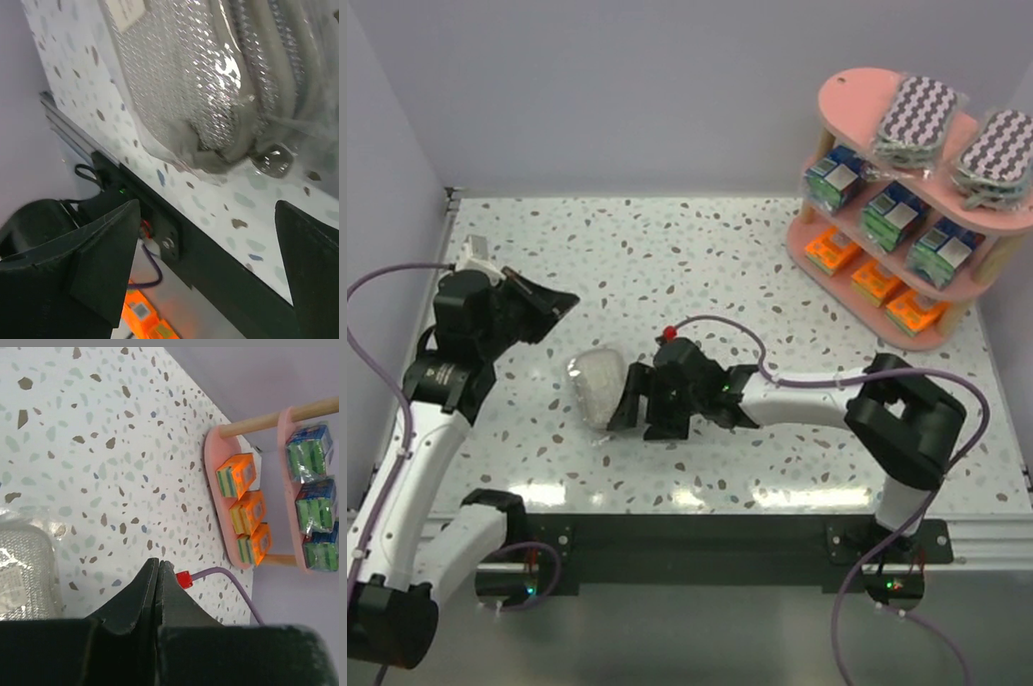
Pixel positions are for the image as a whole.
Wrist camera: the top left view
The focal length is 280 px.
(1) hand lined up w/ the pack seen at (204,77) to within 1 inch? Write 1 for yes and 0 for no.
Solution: 0
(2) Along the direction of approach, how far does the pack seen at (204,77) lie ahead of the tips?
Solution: 0.8 inches.
